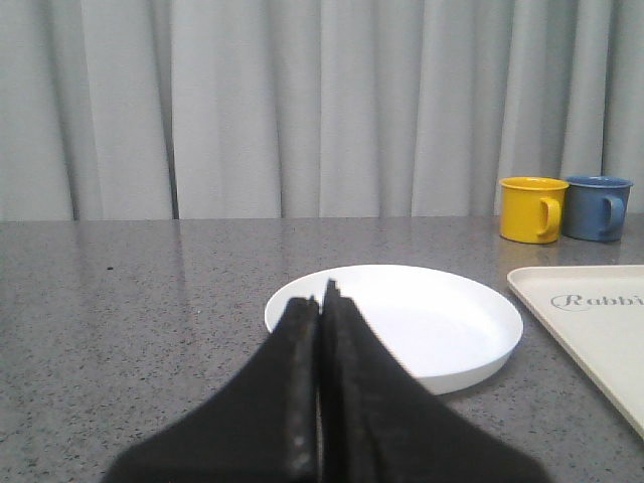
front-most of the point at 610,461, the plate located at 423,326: The point at 610,461
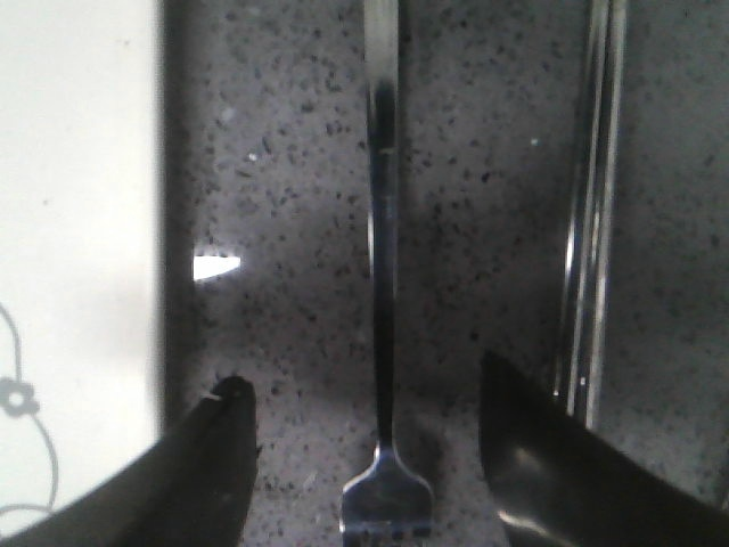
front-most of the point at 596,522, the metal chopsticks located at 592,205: The point at 596,522
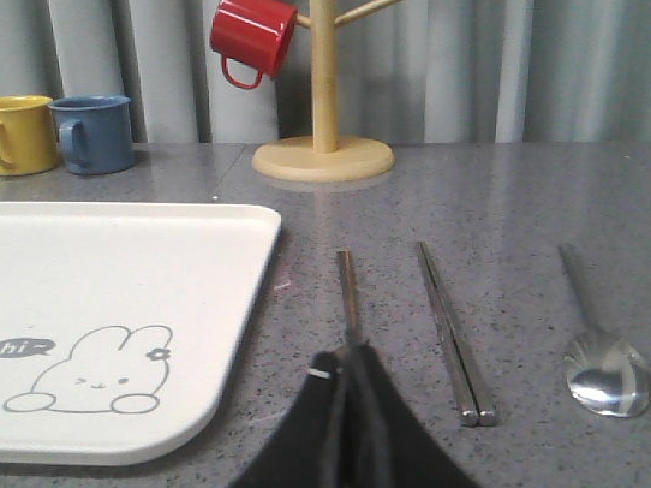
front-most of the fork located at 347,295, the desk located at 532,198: The fork
